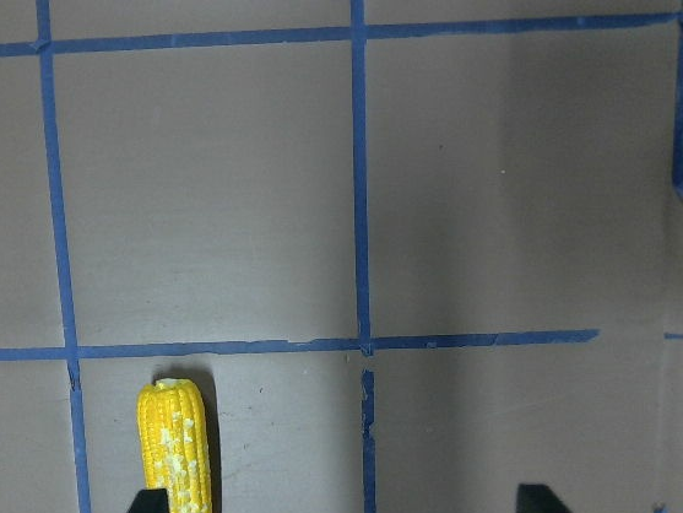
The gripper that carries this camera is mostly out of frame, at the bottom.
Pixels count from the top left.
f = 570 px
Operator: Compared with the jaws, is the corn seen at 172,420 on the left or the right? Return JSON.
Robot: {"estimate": "left"}
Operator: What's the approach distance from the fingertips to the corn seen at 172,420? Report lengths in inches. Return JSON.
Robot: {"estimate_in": 9.8}
